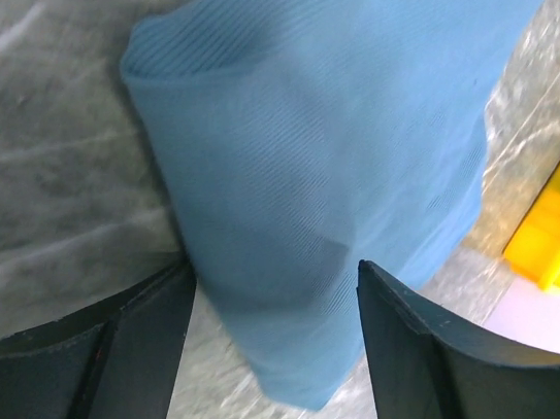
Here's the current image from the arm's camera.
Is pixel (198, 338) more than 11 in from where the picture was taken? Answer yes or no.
no
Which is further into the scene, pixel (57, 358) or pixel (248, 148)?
pixel (248, 148)
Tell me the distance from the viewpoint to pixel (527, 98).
about 11.9 in
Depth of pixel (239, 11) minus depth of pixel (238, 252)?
about -1.7 in
